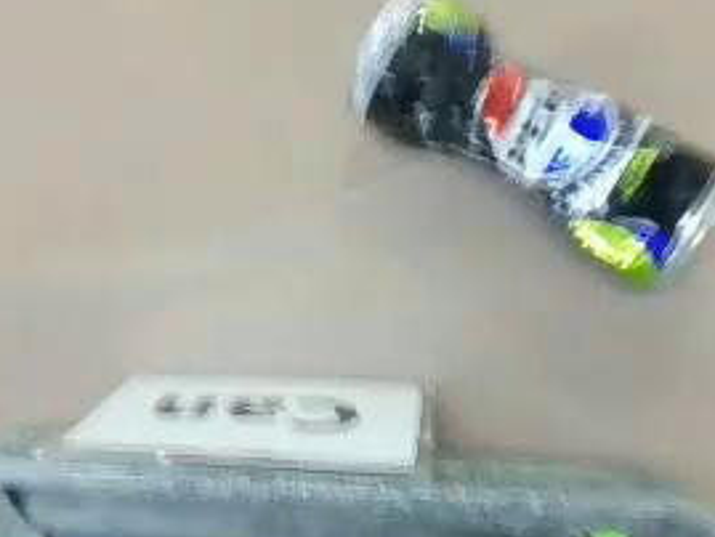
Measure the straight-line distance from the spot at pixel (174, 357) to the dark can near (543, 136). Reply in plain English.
Looks like 16.0 cm.
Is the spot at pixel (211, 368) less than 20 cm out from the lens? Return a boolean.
False
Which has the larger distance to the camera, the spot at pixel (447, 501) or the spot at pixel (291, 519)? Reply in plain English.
The spot at pixel (291, 519) sits farther back.
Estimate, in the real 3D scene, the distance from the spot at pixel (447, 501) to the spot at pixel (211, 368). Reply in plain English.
12.9 cm or so.
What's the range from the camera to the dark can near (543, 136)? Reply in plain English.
The camera is 31.5 cm from the dark can near (543, 136).
